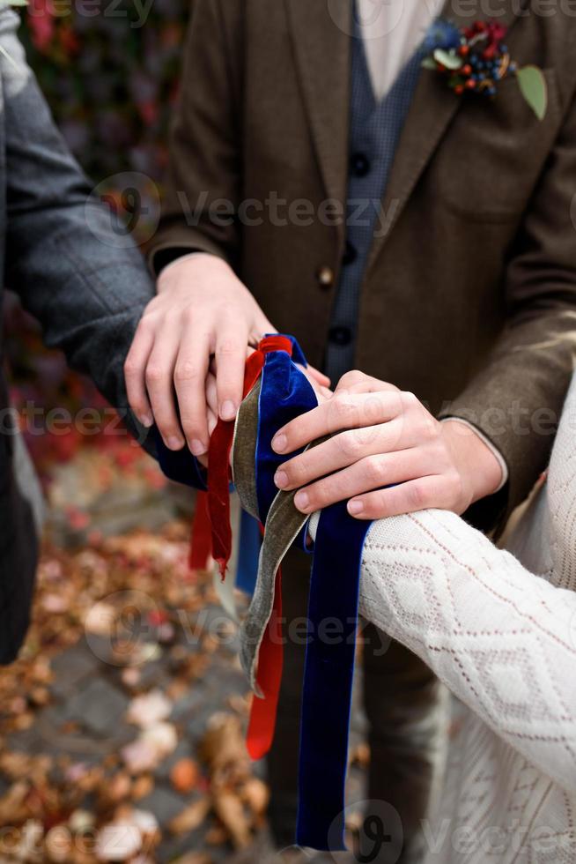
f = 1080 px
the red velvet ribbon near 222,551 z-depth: 89.1 centimeters
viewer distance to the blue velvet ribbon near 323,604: 78.5 centimeters
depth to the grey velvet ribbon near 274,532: 80.7 centimeters
